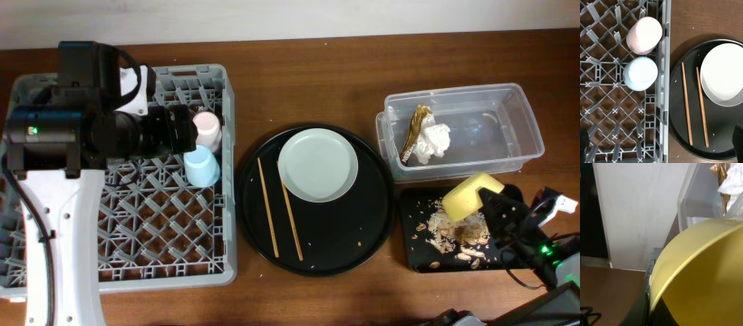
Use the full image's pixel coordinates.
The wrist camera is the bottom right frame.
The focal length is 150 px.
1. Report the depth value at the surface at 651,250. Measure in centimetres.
It's 103.7 centimetres away.
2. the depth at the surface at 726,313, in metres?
Somewhere near 0.138 metres.
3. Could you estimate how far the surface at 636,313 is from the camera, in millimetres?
Looks like 64 millimetres.
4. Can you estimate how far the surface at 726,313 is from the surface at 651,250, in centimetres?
Best guess: 90.8 centimetres.
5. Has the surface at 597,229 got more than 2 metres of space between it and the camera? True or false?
False.
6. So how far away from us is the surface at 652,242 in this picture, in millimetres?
It's about 946 millimetres away.
